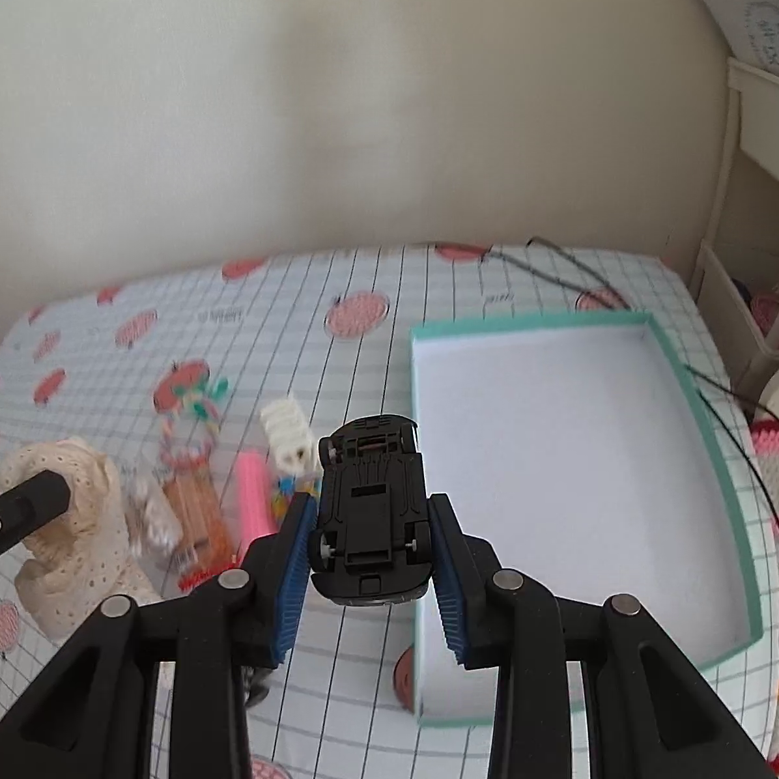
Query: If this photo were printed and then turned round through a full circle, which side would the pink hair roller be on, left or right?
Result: Left.
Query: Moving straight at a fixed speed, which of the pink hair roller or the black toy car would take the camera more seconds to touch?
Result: The pink hair roller.
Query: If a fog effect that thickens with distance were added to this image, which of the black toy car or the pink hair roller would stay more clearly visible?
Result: The black toy car.
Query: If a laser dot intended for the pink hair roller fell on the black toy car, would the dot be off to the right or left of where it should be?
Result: Right.
